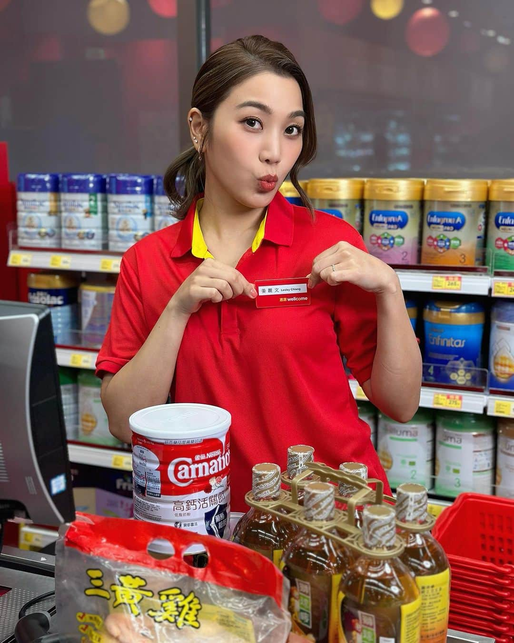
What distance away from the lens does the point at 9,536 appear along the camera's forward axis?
3.25 meters

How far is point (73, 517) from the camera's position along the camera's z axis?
987mm

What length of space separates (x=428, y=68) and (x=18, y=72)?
8.28 ft

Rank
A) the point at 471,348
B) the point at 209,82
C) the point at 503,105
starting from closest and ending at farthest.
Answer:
the point at 209,82 < the point at 471,348 < the point at 503,105

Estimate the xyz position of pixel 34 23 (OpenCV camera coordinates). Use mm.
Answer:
(-1331, -1781, 4285)

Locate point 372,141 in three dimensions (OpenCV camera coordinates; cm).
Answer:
(54, -84, 335)

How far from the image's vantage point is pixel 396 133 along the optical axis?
10.8 ft

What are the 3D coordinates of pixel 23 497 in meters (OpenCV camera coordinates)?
(-0.31, 0.23, 0.96)

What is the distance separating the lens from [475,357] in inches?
96.4

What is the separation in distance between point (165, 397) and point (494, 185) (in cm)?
146

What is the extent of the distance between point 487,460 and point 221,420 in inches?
71.0

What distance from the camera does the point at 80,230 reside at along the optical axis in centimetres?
295

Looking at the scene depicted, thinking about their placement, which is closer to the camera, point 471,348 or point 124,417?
point 124,417

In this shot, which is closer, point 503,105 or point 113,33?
point 503,105

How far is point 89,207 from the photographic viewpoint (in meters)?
2.92

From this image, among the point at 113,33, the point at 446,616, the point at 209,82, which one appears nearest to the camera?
the point at 446,616

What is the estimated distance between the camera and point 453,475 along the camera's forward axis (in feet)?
8.33

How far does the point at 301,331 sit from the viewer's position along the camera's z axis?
1332 mm

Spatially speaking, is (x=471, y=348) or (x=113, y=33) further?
(x=113, y=33)

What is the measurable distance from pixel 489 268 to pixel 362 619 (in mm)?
1819

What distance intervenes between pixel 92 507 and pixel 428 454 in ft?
5.16

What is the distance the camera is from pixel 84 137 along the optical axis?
411cm

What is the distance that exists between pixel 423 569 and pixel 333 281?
1.72 feet
